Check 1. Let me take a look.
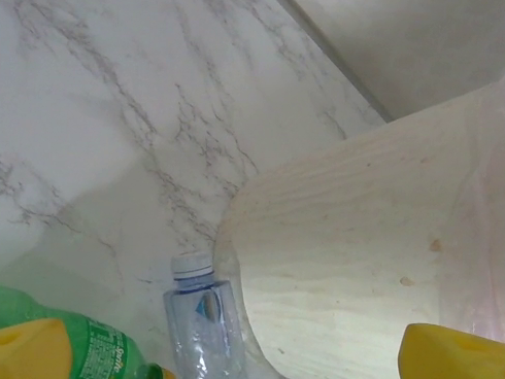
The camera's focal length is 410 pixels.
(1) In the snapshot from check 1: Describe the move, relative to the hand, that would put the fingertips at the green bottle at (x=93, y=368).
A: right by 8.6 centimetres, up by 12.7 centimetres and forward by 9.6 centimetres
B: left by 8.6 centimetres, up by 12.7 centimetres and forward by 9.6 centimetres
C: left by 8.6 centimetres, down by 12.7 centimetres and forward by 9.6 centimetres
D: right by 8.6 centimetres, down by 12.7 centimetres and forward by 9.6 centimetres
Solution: C: left by 8.6 centimetres, down by 12.7 centimetres and forward by 9.6 centimetres
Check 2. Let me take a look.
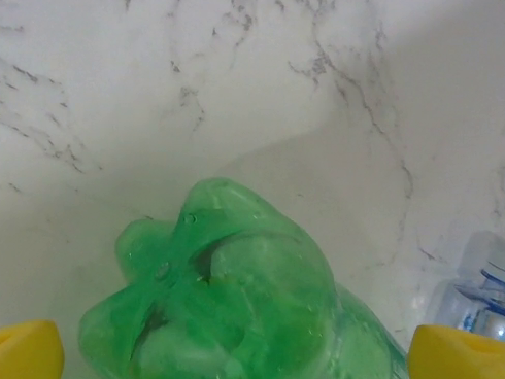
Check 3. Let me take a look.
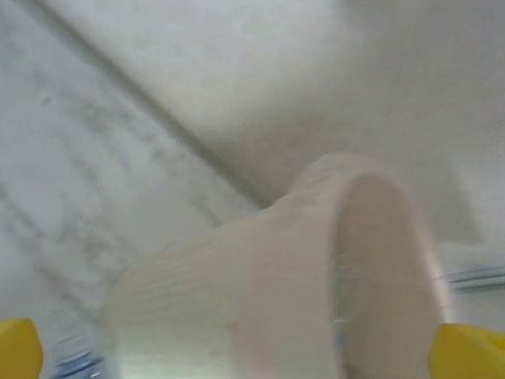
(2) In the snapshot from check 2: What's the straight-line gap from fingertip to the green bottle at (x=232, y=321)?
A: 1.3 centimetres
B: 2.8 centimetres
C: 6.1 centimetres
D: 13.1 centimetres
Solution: A: 1.3 centimetres
